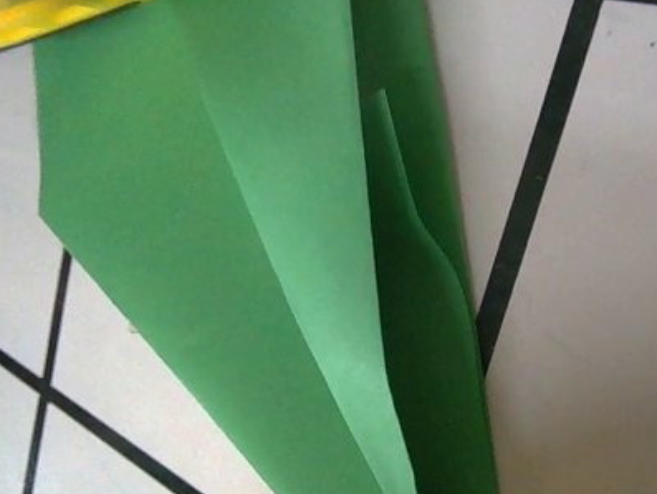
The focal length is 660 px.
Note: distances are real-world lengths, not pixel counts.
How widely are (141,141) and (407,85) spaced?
61 millimetres

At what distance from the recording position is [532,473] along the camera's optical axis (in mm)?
85

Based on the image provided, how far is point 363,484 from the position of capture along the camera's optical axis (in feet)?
0.330

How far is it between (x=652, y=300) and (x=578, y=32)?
0.119ft

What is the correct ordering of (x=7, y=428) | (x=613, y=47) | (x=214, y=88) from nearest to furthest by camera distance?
(x=613, y=47), (x=214, y=88), (x=7, y=428)

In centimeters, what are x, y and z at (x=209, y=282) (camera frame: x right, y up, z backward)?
(-2.1, -0.7, -12.3)

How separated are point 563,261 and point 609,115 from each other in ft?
0.064

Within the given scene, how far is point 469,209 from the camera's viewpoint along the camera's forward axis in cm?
9.3

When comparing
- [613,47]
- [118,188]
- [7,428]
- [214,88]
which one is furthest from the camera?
[7,428]

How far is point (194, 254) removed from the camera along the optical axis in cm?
12.5

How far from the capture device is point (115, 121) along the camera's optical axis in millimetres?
141

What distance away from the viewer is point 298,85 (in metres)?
0.107

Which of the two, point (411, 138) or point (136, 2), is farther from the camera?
point (136, 2)

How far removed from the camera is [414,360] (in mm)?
93

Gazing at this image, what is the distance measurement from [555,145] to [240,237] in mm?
57

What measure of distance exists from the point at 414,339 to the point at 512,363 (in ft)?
0.047

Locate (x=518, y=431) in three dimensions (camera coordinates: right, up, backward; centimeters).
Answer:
(2.6, -2.6, -8.7)

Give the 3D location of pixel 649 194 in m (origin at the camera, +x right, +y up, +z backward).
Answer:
(0.040, 0.007, -0.078)

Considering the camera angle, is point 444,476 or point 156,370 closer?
point 444,476

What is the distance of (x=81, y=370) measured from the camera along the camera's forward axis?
149 millimetres

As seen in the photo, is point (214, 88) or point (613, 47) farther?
point (214, 88)

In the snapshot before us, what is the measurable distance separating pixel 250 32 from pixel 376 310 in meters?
0.051

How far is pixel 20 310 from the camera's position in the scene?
0.540 feet
